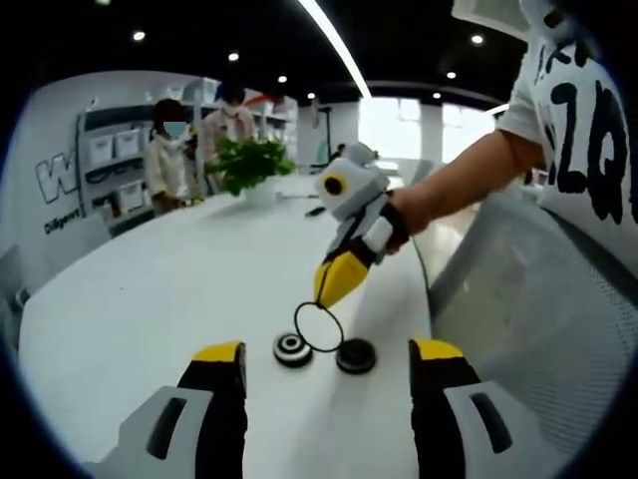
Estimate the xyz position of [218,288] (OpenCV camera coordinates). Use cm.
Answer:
(-18.7, 7.9, 33.7)

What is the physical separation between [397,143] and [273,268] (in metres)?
4.834

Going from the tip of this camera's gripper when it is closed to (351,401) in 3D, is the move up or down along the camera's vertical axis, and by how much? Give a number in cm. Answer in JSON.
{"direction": "down", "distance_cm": 9.3}

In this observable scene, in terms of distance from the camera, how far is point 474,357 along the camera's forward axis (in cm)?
17.3

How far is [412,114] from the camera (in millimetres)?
3866

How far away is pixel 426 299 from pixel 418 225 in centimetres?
12.2

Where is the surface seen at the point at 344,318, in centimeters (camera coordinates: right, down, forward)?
(2.7, 10.0, 27.3)

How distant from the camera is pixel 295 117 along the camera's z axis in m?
4.076

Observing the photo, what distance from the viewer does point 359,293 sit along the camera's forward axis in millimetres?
322

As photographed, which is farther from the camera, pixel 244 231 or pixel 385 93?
pixel 385 93

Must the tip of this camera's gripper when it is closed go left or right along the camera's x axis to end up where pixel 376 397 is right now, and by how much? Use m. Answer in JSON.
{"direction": "right", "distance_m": 0.047}

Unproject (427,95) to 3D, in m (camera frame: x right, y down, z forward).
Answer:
(2.350, -3.412, 3.536)

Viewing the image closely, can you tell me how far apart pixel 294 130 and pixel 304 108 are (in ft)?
2.849

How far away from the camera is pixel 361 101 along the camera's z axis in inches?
162.80

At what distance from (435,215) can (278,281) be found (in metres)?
0.274

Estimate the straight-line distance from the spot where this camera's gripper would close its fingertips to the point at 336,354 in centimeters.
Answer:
10.8

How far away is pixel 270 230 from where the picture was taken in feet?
1.967

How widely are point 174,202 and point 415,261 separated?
1.263 metres

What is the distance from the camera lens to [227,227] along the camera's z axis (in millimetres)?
643

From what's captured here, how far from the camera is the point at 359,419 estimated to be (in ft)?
0.470

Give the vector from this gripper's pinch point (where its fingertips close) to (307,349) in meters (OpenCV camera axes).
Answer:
(-0.022, 0.055, 0.094)

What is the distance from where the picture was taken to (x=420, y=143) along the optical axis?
4039 mm

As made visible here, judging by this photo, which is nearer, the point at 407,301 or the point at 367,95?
the point at 407,301

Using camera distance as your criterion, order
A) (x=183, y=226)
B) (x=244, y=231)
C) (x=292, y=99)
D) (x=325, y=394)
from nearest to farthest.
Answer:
1. (x=325, y=394)
2. (x=244, y=231)
3. (x=183, y=226)
4. (x=292, y=99)

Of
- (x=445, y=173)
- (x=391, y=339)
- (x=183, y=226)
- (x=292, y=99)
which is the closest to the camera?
(x=391, y=339)

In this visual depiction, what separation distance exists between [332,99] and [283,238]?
205.21 inches

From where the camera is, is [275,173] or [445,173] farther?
[275,173]
